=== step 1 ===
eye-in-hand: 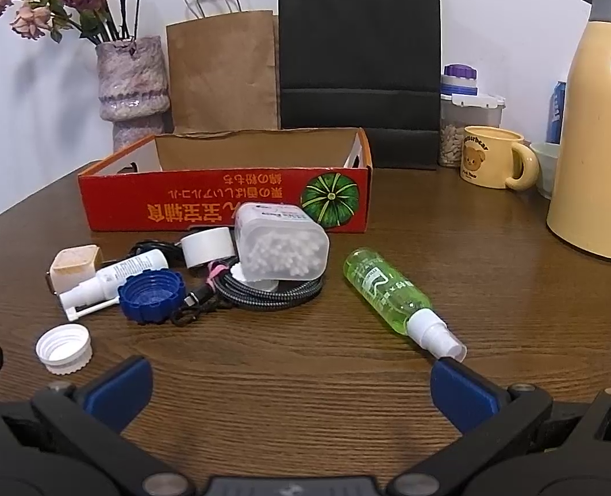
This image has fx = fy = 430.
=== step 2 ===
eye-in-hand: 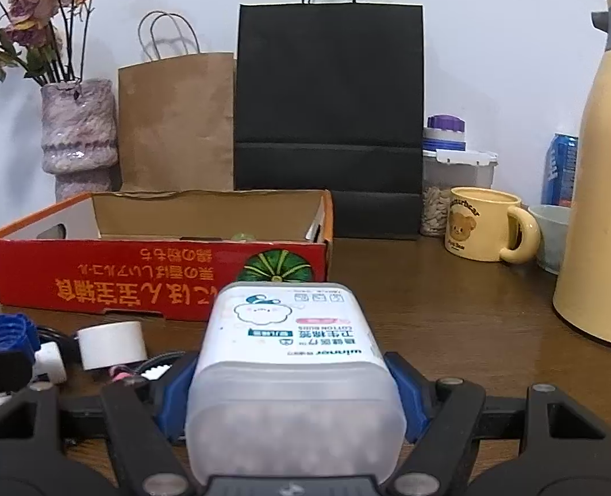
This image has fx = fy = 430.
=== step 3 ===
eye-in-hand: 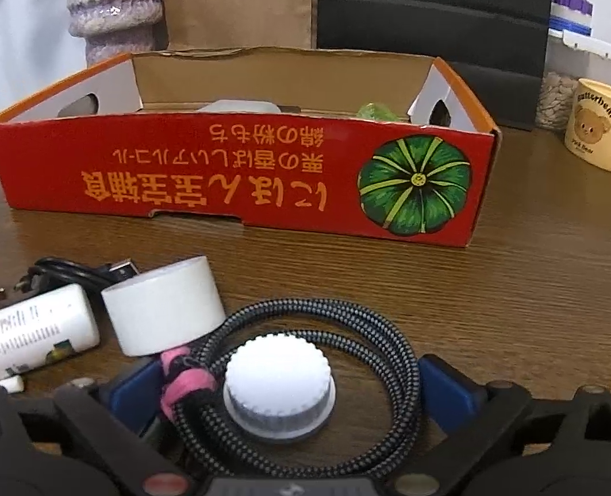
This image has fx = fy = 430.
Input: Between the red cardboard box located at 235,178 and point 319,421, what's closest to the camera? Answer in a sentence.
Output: The nearer one is point 319,421.
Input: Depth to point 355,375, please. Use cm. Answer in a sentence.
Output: That's 15.0 cm.
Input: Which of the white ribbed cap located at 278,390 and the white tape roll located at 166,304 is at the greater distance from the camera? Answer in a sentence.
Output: That's the white tape roll.
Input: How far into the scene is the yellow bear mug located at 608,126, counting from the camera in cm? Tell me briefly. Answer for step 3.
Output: About 33.2 cm.
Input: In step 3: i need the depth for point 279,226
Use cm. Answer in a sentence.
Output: It's 24.4 cm away.
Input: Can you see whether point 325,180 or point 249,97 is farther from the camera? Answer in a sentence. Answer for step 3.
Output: Point 249,97 is deeper.
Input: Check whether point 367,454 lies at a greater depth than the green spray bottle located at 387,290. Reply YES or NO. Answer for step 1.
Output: NO.
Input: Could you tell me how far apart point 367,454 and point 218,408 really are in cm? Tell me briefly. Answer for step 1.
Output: Around 9.0 cm.
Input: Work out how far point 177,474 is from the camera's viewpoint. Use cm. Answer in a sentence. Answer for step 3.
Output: That's 5.7 cm.
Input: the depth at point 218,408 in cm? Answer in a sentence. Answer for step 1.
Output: It's 23.1 cm away.
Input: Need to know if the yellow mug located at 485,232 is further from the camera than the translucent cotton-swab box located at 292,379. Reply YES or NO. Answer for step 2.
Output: YES.
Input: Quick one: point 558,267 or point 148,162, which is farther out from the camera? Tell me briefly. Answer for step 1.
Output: Point 148,162, by depth.
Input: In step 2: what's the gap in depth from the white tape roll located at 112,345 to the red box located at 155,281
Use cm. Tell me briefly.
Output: Around 8.8 cm deeper.
